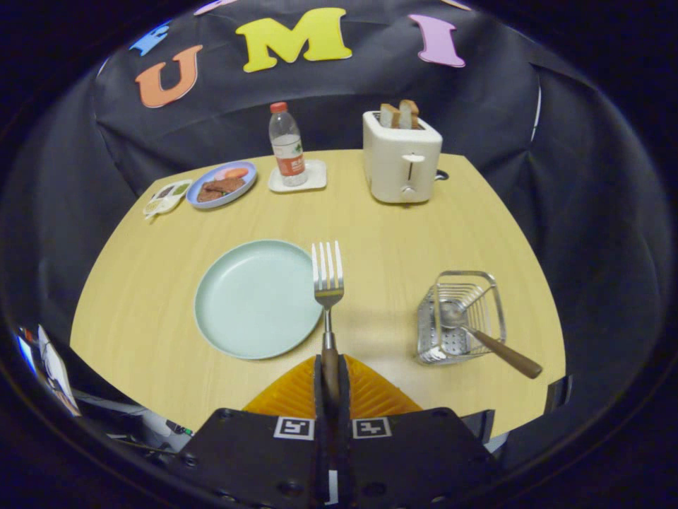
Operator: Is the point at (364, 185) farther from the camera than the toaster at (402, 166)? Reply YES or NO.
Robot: YES.
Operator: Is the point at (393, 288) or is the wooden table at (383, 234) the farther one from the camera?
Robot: The wooden table at (383, 234).
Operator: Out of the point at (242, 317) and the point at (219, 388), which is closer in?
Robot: The point at (219, 388).
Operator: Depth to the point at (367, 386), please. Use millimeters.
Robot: 95 millimeters.
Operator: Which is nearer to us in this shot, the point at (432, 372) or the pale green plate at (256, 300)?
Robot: The point at (432, 372).
